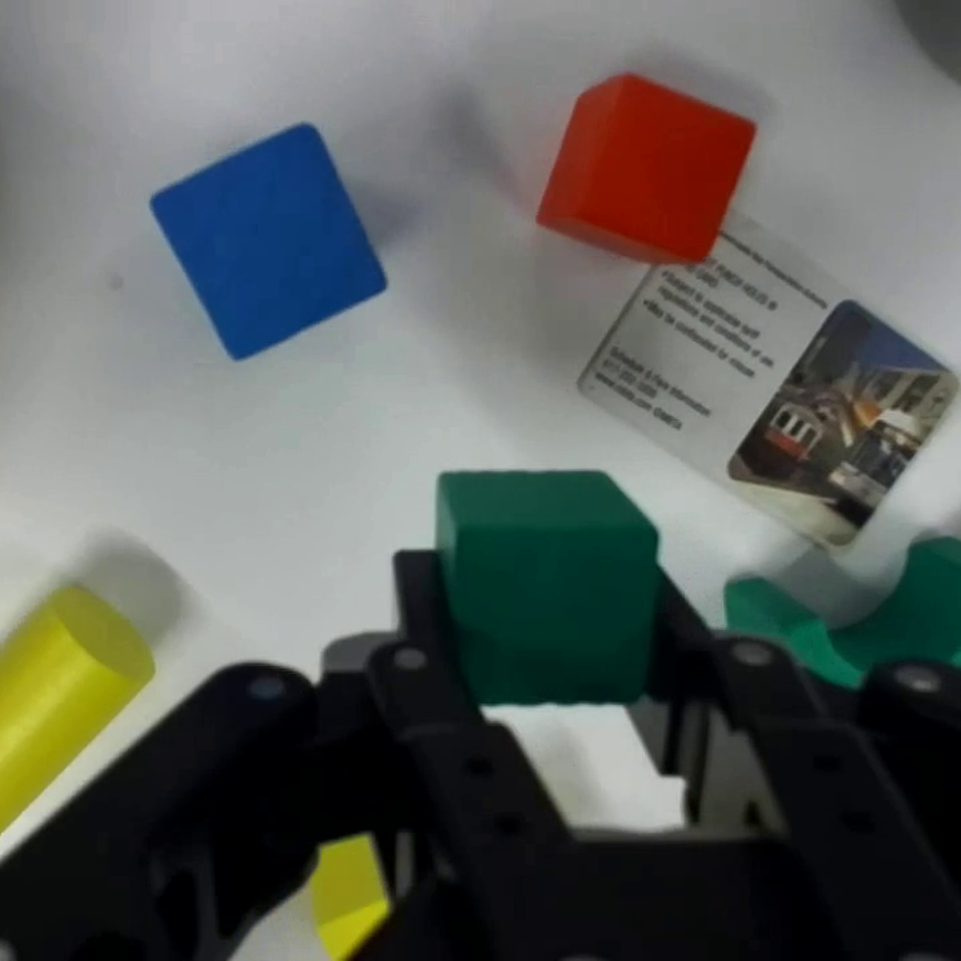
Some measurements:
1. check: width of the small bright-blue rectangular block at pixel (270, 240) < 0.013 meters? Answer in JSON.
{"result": false}
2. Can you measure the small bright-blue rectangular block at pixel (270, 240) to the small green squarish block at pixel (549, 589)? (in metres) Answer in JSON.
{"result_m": 0.072}
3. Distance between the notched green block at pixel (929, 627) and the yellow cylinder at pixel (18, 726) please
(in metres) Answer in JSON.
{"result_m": 0.212}
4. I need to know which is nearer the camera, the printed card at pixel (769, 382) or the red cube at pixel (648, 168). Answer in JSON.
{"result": "red cube"}
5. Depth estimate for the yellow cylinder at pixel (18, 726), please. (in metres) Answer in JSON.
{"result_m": 0.213}
